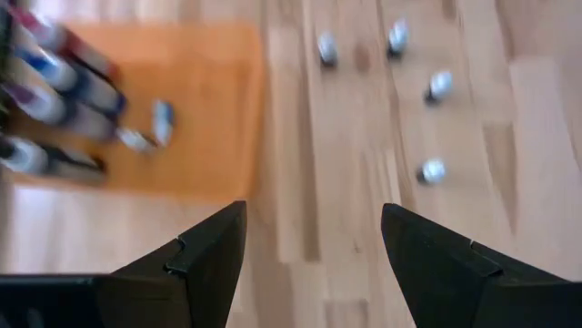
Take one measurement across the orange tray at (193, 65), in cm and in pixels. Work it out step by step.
True span ≈ 22.0 cm
Edges: (130, 191), (147, 25)
Span in pixels = √((147 - 130)² + (191 - 25)²) = 167 px
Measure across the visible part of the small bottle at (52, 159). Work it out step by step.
True span ≈ 3.0 cm
Edges: (49, 176), (55, 147)
Span in pixels = √((55 - 49)² + (176 - 147)²) = 30 px
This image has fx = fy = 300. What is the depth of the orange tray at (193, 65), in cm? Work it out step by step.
Distance from the camera = focal length × true span / span in pixels = 300 × 22.0 / 167 = 39.5 cm
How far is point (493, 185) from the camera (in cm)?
30.7
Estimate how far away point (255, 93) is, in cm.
35.1
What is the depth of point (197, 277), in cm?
6.3
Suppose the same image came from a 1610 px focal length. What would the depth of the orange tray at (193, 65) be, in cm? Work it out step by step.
Distance from the camera = focal length × true span / span in pixels = 1610 × 22.0 / 167 = 212.1 cm
